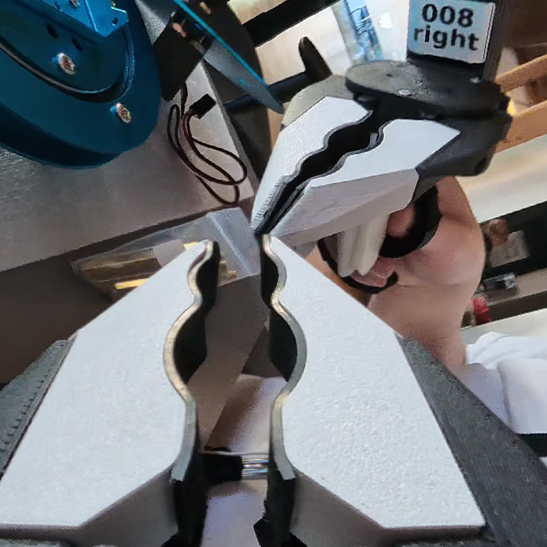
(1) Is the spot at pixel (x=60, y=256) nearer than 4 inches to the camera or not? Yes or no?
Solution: No.
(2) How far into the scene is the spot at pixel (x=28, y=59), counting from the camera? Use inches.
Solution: Approximately 5.0 inches.
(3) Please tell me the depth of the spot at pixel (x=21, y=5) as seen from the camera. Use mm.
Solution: Approximately 131 millimeters.
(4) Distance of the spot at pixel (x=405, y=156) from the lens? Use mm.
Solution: Approximately 195 millimeters.
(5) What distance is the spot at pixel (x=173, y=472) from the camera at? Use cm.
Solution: Approximately 6.9 centimeters.
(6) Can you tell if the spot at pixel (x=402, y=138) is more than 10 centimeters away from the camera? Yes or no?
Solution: Yes.
